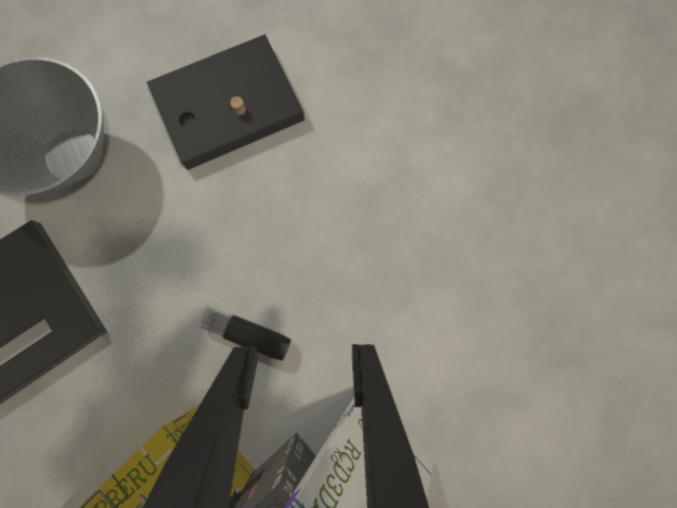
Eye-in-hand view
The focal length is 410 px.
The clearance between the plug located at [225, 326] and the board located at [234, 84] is 0.09 m.
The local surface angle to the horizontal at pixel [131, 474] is 18 degrees.
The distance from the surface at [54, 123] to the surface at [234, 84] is 0.11 m.
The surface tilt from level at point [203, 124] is 0 degrees.
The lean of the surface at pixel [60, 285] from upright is 90 degrees.
